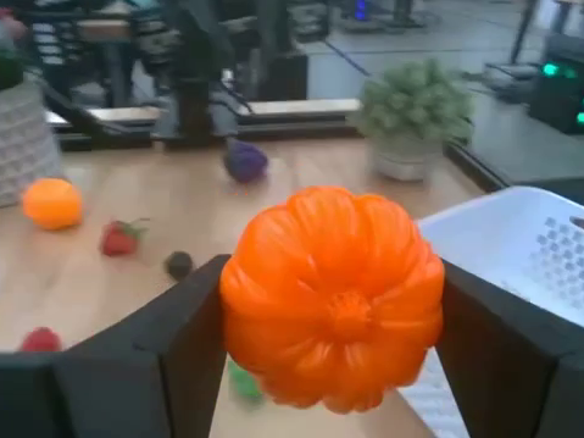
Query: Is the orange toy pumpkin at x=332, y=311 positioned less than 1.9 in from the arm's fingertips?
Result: Yes.
